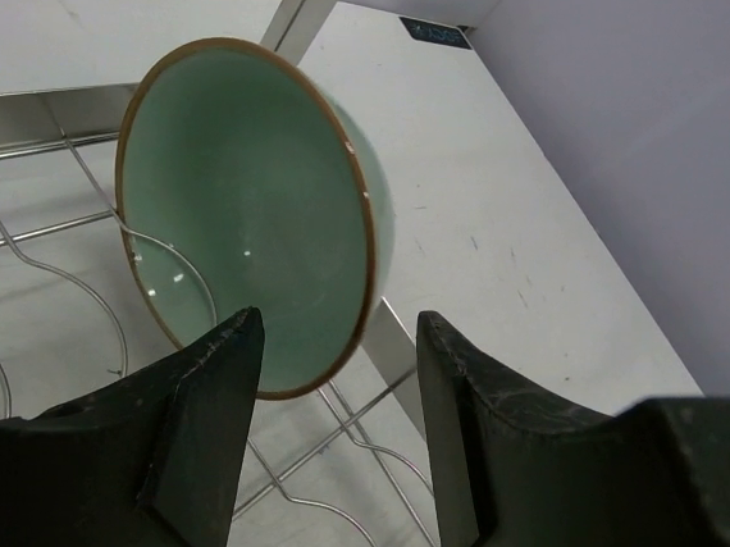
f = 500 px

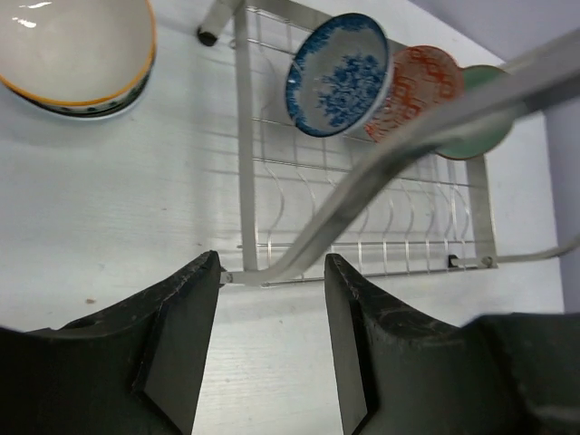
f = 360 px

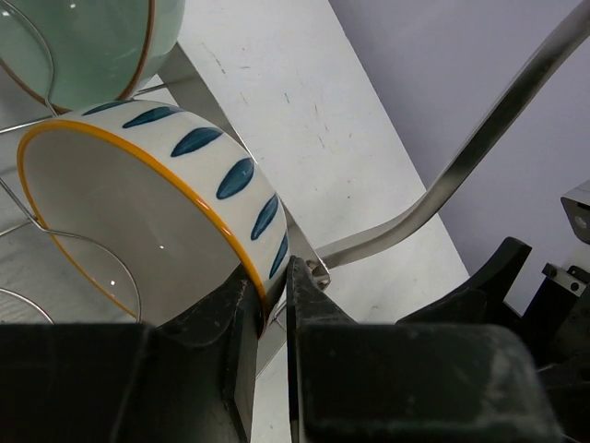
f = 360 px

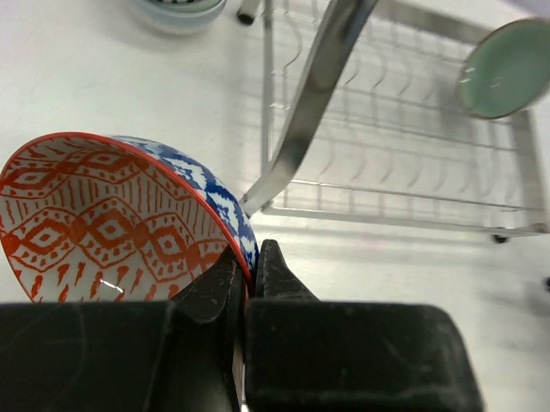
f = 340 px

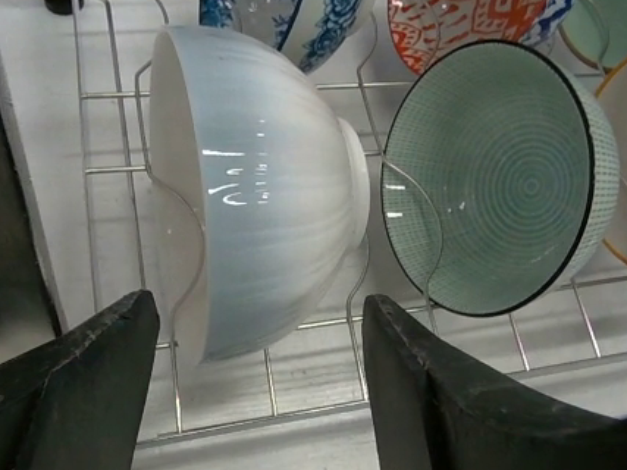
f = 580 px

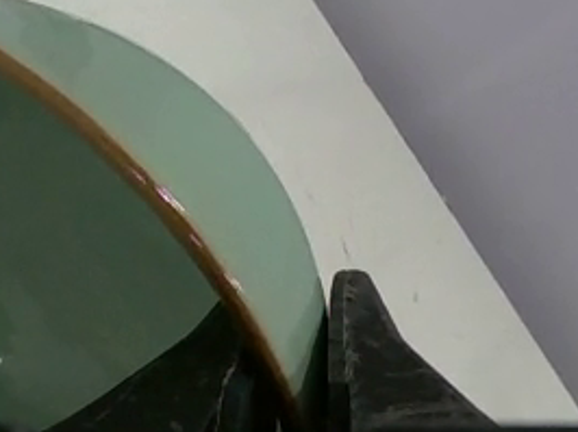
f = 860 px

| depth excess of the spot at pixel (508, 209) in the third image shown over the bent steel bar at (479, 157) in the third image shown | 38.3 centimetres |
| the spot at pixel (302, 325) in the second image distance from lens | 39.6 centimetres |
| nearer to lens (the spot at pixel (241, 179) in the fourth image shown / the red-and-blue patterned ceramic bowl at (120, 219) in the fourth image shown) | The red-and-blue patterned ceramic bowl at (120, 219) in the fourth image shown |
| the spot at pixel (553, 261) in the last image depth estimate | 60.9 centimetres |
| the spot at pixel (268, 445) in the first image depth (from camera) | 23.9 centimetres |
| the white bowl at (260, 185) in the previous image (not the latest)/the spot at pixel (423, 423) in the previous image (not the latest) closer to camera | The spot at pixel (423, 423) in the previous image (not the latest) |
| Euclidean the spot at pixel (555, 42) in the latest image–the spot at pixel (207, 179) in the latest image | 52.1 centimetres |
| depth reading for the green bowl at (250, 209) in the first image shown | 19.9 centimetres |
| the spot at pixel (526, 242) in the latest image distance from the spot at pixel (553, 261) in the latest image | 2.3 centimetres |
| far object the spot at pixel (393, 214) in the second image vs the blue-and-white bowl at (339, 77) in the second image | The spot at pixel (393, 214) in the second image |
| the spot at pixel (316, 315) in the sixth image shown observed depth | 12.0 centimetres |
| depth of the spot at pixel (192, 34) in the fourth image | 40.6 centimetres |
